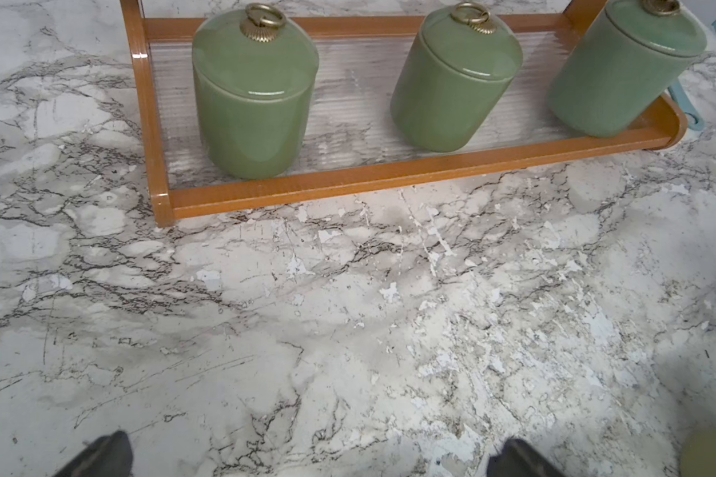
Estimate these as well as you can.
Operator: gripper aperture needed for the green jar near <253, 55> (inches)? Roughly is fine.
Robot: Approximately 3 in
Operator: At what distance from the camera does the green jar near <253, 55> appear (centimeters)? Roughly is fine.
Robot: Approximately 21 cm
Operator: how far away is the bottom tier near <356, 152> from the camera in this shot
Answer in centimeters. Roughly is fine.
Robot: Approximately 32 cm
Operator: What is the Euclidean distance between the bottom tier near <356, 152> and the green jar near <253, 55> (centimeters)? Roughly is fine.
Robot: Approximately 14 cm
